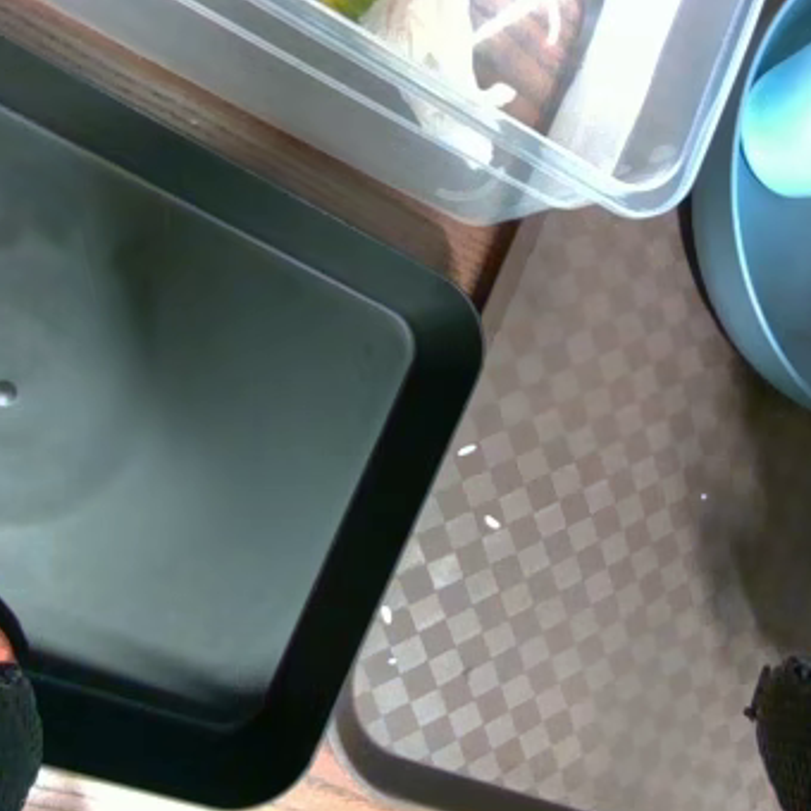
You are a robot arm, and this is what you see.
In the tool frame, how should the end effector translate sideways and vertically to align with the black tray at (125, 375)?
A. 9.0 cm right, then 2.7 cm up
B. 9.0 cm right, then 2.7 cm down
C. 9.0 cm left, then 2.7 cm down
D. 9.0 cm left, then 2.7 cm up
C
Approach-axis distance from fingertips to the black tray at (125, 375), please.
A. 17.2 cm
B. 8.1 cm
A
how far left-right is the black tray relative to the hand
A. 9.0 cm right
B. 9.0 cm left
B
